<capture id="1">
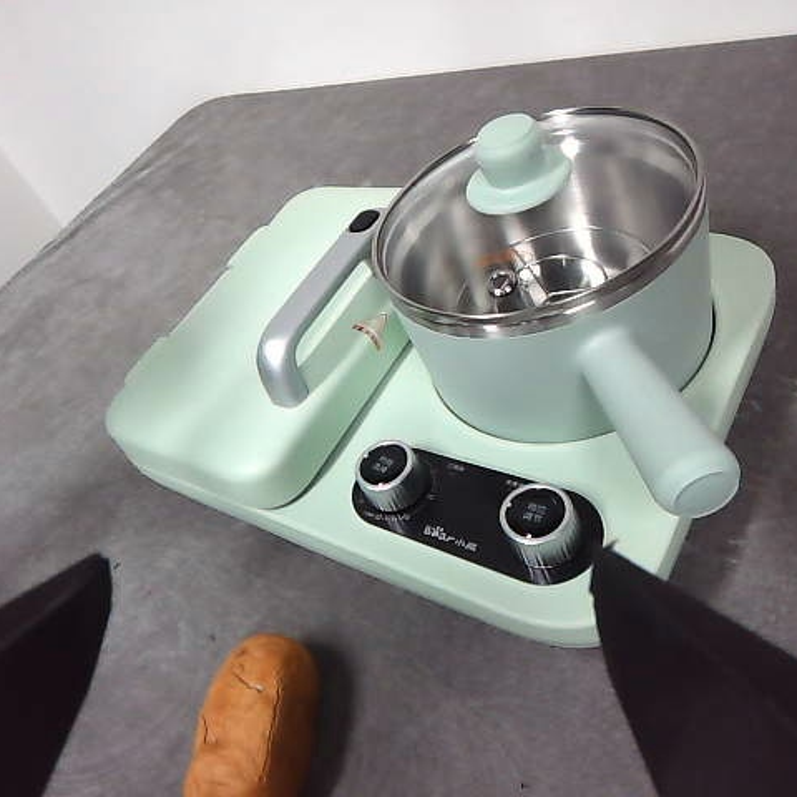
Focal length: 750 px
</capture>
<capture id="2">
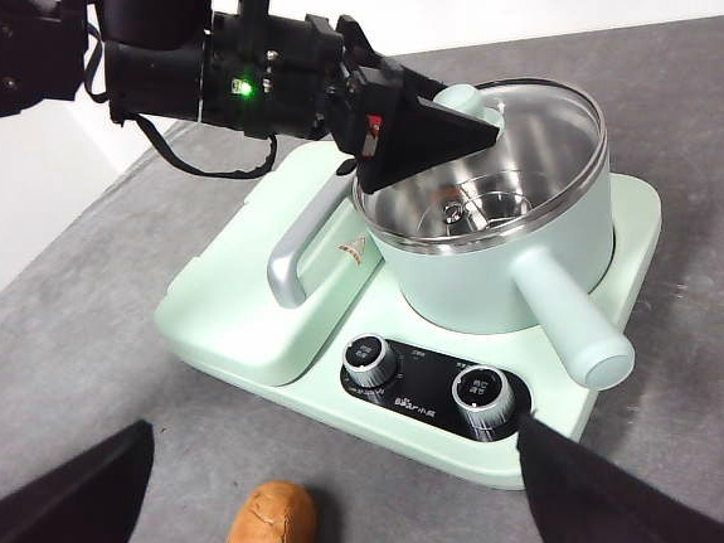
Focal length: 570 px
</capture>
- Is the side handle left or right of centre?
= right
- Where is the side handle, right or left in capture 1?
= left
